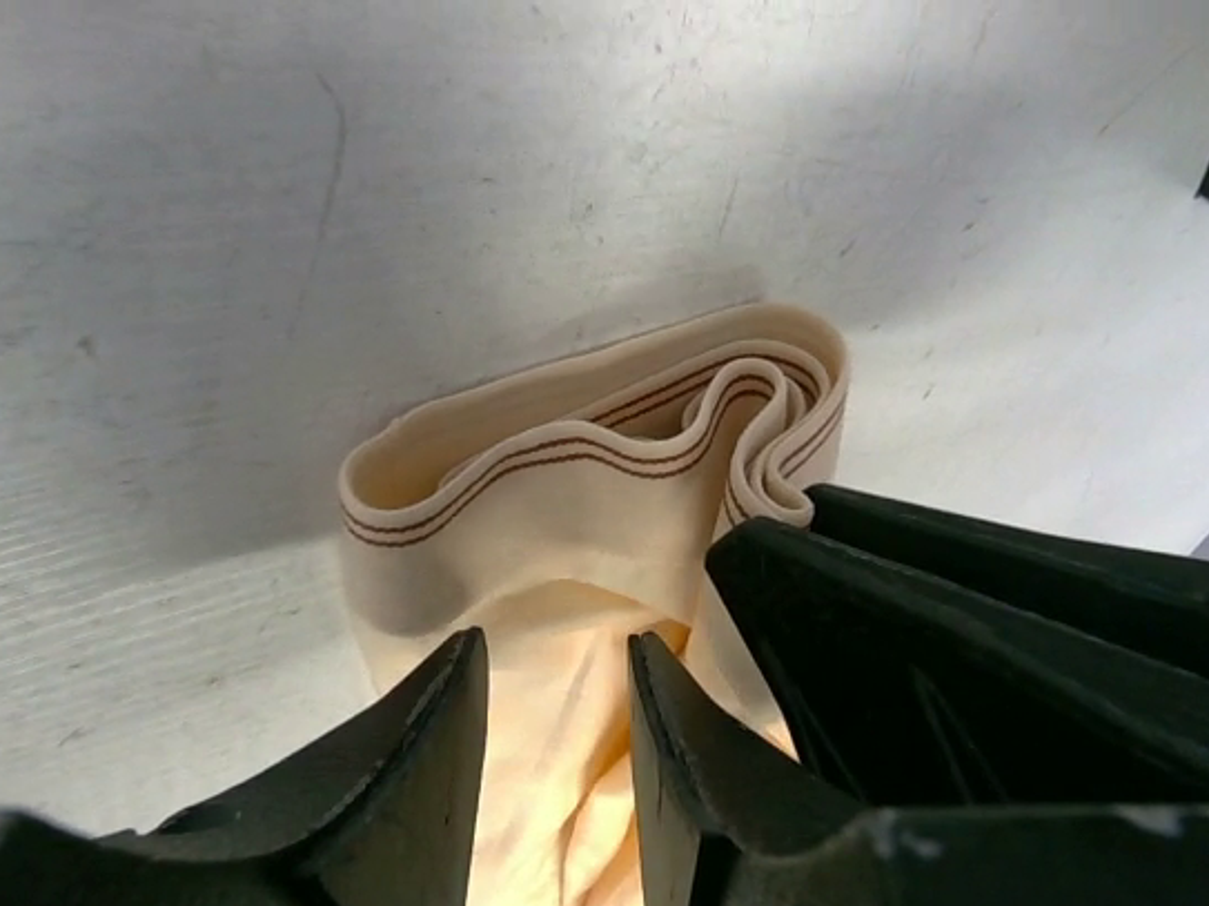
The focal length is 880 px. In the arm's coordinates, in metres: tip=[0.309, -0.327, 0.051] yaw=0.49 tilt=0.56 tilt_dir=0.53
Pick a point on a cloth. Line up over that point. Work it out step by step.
Cloth: pixel (542, 506)
Spot straight below the gripper: (524, 592)
Offset right in the image ≈ 0.005 m
Offset up in the image ≈ 0.019 m
Image right, in the arm's axes = (cos(yaw), sin(yaw)) = (cos(0.49), sin(0.49)) = (0.882, 0.471)
Image up, in the arm's axes = (-sin(yaw), cos(yaw)) = (-0.471, 0.882)
Move = offset right * image right + offset up * image up = 0.005 * (0.882, 0.471) + 0.019 * (-0.471, 0.882) = (-0.005, 0.019) m
Target = tip + move = (0.309, -0.327) + (-0.005, 0.019) = (0.304, -0.308) m
Length of the move = sqrt((-0.005)^2 + 0.019^2) = 0.01965 m
Lined up before moving (within 0.02 m)? 0.01965 < 0.02, so yes
